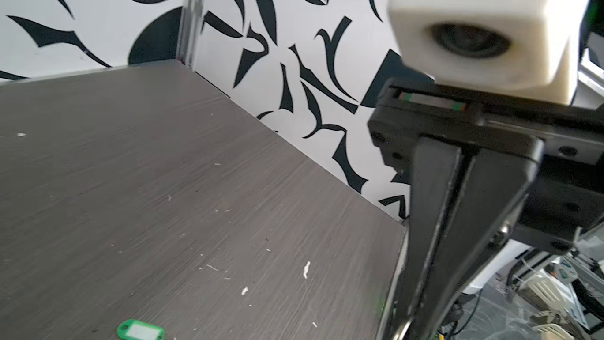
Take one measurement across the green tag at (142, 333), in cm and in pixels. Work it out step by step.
True size ~ 5.0 cm
Opposite edges: (118, 327), (163, 338)
Apparent size = sqrt((163 - 118)**2 + (338 - 327)**2) = 46 px
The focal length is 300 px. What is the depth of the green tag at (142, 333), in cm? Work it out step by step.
Distance from the camera = focal length * true size / apparent size = 300 * 5.0 / 46 = 32.6 cm
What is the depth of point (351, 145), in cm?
76.7
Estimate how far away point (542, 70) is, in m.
0.064
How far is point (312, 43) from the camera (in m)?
0.690
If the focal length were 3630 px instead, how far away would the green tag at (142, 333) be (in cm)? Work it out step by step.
Distance from the camera = focal length * true size / apparent size = 3630 * 5.0 / 46 = 394.6 cm
